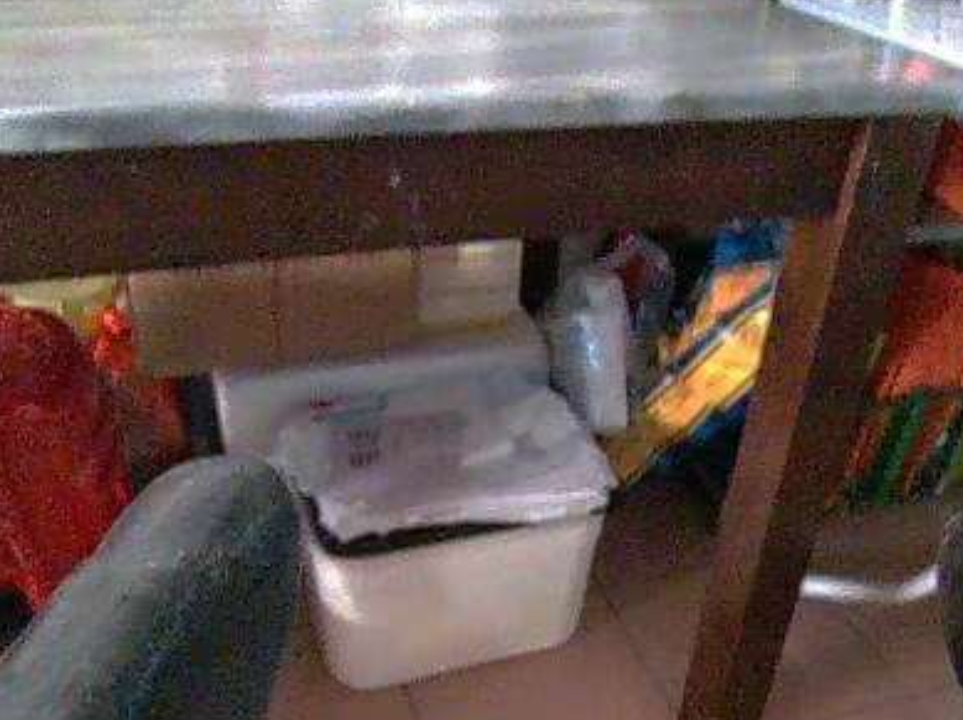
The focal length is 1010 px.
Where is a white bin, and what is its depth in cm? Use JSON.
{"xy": [407, 614], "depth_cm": 101.4}
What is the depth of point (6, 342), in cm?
75.4
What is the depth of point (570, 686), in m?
1.10
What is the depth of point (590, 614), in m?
1.19
